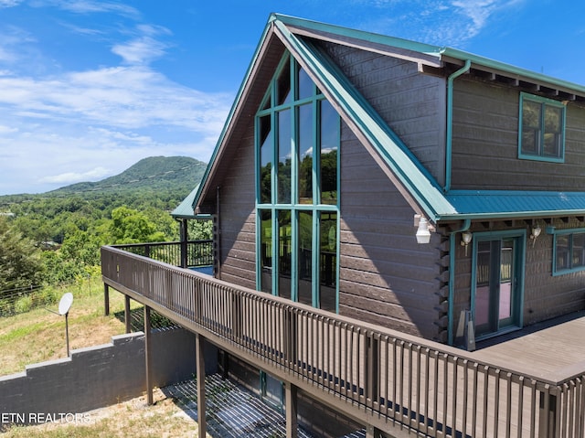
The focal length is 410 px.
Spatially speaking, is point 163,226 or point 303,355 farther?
point 163,226

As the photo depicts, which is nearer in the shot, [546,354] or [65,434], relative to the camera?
[546,354]

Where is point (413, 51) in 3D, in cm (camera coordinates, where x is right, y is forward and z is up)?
(158, 533, 218)

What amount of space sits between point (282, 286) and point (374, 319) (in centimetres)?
253

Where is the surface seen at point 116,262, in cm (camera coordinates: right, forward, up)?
(-504, 1170, -126)

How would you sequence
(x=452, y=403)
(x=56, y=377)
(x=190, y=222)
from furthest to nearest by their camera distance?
1. (x=190, y=222)
2. (x=56, y=377)
3. (x=452, y=403)

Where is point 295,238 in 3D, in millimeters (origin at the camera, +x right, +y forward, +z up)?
(63, 7984, -375)

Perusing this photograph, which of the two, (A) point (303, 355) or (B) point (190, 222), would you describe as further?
(B) point (190, 222)

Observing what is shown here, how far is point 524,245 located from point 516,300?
911 mm

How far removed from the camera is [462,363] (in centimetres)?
338

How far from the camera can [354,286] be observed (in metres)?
6.72

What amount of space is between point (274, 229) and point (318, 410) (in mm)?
3600

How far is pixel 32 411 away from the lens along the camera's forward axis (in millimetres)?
9148

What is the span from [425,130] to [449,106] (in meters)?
0.43

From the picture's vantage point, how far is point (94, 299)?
647 inches

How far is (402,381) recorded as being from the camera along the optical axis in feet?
12.7

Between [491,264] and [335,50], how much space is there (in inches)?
174

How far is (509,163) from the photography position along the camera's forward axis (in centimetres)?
645

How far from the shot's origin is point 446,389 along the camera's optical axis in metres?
3.52

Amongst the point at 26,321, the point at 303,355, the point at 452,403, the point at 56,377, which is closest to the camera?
the point at 452,403

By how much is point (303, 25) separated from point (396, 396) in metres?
6.06

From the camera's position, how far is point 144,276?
380 inches

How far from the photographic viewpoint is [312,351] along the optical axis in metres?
5.00
